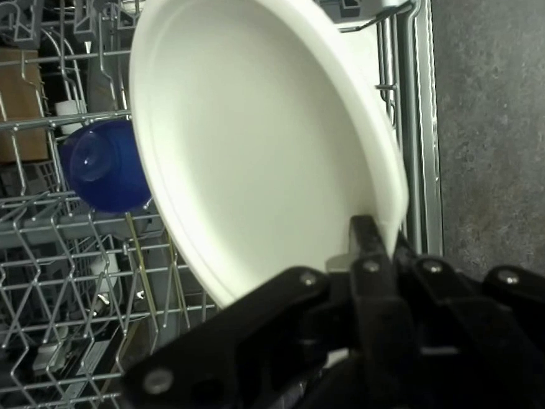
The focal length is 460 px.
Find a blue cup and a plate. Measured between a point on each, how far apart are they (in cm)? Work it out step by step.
Blue cup: at (107, 164), depth ≈ 36.6 cm
Plate: at (259, 121), depth ≈ 20.2 cm
Gap across the image ≈ 13.1 cm
Depth gap = 36.6 - 20.2 = 16.4 cm
Total distance = sqrt(gap across the image^2 + depth gap^2) = sqrt(13.1^2 + 16.4^2) = 21.0 cm
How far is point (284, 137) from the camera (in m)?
0.196
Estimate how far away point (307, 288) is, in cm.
11.7
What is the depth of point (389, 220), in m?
0.149
